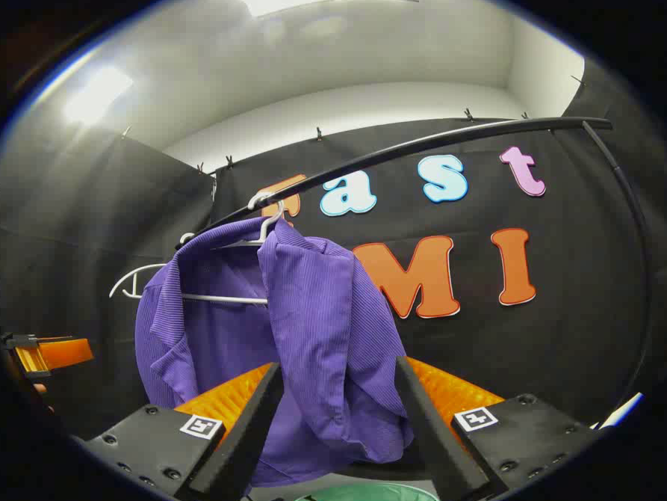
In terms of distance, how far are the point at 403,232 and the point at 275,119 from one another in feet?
6.48

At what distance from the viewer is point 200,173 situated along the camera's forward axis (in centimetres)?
117.3

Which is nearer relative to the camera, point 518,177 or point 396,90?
point 518,177

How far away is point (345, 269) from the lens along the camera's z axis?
12.92 inches

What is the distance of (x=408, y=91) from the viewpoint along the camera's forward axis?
5.729 feet

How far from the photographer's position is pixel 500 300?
2.248 feet

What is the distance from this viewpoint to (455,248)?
793mm

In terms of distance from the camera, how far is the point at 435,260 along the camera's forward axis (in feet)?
2.62

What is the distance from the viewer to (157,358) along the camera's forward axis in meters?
0.25

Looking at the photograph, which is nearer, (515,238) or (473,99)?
(515,238)

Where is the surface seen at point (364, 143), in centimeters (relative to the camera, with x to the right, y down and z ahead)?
(15.6, -60.1, 107.6)

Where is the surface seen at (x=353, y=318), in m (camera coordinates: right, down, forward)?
(0.028, 0.106, 0.318)

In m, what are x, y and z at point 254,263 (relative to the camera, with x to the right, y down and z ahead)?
(-0.127, 0.023, 0.370)

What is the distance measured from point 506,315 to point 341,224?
2.484 feet

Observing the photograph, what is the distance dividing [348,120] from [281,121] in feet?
2.21

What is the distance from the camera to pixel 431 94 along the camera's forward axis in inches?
65.64

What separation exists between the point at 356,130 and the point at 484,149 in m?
0.67

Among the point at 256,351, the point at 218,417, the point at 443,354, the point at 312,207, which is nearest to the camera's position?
the point at 218,417

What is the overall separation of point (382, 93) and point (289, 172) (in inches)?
63.81

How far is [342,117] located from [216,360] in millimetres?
2125

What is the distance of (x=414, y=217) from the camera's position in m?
0.88

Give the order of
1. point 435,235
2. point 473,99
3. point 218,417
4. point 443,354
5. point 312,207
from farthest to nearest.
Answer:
point 473,99
point 312,207
point 435,235
point 443,354
point 218,417

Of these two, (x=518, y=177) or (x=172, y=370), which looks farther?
(x=518, y=177)
